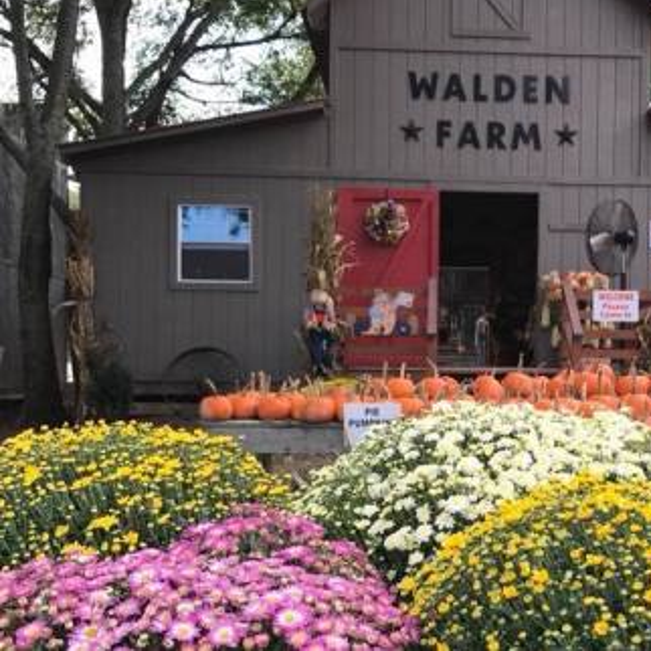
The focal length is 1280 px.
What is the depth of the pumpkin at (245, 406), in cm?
768.8
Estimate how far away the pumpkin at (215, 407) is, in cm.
760.5
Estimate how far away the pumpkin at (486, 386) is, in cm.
797.3
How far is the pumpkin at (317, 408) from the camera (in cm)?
749.2
